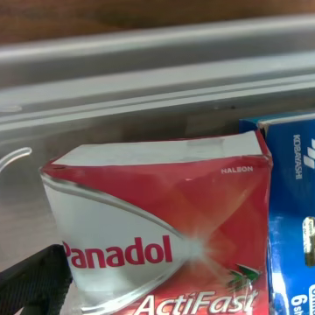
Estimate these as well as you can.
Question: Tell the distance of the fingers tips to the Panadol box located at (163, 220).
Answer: Roughly 0.031 m

